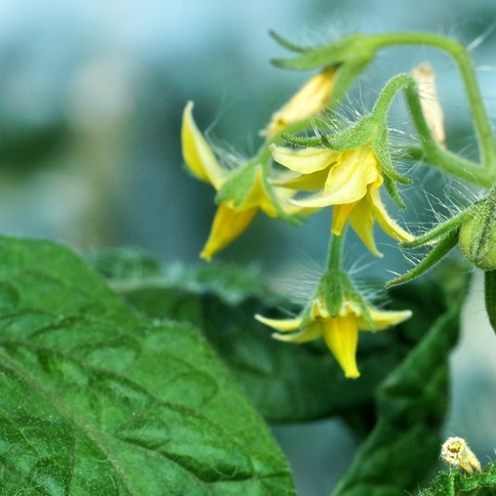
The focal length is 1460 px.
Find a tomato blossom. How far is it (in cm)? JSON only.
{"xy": [336, 328], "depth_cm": 16.2}
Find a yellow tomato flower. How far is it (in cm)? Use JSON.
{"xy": [220, 175], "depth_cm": 16.6}
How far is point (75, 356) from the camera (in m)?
0.158
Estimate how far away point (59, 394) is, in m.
0.153
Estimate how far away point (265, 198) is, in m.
0.160
